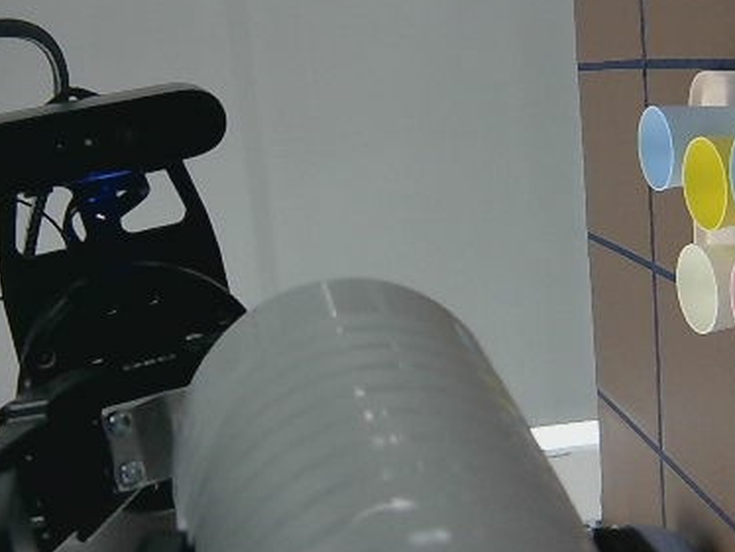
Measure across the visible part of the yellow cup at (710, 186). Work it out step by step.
Physical size ≈ 7.3 cm
Endpoints: (706, 138), (715, 228)
Size in pixels = √((715 − 706)² + (228 − 138)²) = 90 px
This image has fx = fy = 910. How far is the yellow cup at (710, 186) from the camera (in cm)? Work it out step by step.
Distance from the camera = focal length × physical size ÷ size in pixels = 910 × 7.3 ÷ 90 = 73.8 cm
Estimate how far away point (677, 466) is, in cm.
108.7
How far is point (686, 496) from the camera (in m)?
1.07
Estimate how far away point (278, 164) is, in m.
2.12
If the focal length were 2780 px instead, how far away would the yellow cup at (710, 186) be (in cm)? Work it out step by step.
Distance from the camera = focal length × physical size ÷ size in pixels = 2780 × 7.3 ÷ 90 = 225.5 cm
